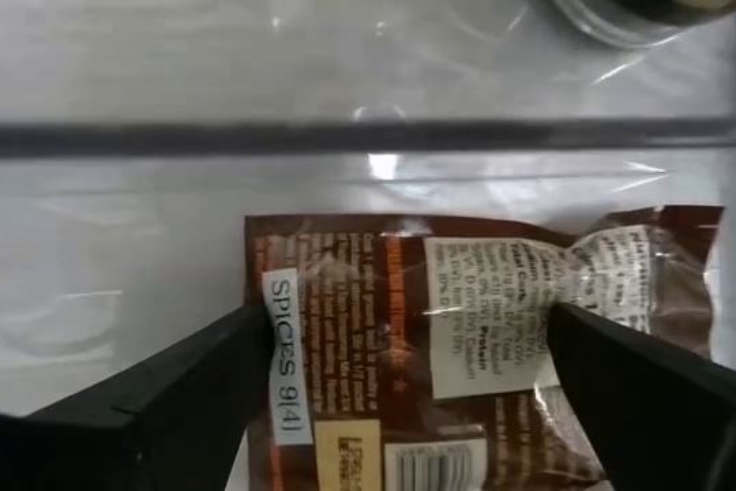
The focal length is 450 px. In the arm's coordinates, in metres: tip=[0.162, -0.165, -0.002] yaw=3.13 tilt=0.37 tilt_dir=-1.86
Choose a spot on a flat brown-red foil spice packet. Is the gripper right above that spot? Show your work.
Flat brown-red foil spice packet: pixel (470, 341)
Spot straight below the gripper: (408, 323)
Offset right in the image ≈ 0.015 m
Offset up in the image ≈ -0.004 m
Image right, in the arm's axes = (cos(yaw), sin(yaw)) = (cos(3.13), sin(3.13)) = (-1.000, 0.012)
Image up, in the arm's axes = (-sin(yaw), cos(yaw)) = (-0.012, -1.000)
Move = offset right × image right + offset up × image up = 0.015 × (-1.000, 0.012) + (-0.004) × (-0.012, -1.000) = (-0.015, 0.004) m
Goal = tip + move = (0.162, -0.165) + (-0.015, 0.004) = (0.147, -0.161) m
Distance to move = √((-0.015)² + 0.004²) = 0.016 m
Lined up (within 0.02 m)? 0.016 < 0.02, so yes
